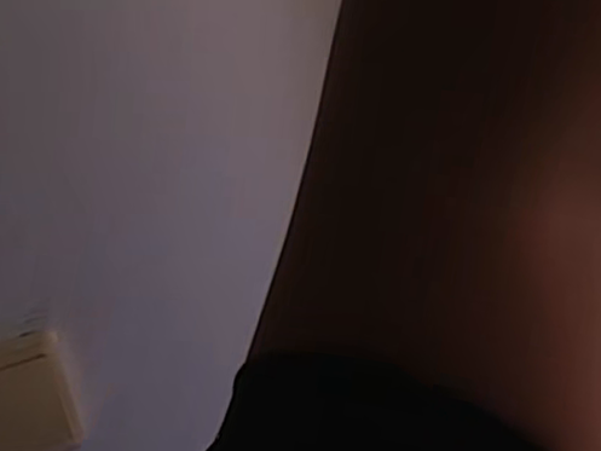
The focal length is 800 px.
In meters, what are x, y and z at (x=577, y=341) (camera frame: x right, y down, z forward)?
(0.050, 0.021, 0.147)

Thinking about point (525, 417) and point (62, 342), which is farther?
point (62, 342)

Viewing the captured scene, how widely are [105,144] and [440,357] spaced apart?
0.45 metres

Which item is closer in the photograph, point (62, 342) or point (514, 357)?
point (514, 357)

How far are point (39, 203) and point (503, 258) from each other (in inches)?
17.17

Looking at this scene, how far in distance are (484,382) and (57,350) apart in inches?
14.66

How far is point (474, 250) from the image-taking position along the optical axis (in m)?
0.15

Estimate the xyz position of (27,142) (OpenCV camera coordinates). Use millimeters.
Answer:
(-174, -54, 506)

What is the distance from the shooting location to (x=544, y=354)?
146 millimetres

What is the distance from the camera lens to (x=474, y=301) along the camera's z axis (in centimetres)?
14.6

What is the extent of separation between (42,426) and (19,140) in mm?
174

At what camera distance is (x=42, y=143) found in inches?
20.36

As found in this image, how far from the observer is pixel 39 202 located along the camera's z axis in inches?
20.80

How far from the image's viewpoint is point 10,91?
48.1cm

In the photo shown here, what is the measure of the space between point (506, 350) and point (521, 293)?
0.01 metres

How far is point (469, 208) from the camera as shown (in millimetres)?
147

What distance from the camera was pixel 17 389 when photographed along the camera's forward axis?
475mm

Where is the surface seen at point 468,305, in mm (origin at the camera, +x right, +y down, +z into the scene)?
(30, 14, 146)

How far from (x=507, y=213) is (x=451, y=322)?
22 mm

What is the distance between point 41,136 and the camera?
51.6 cm
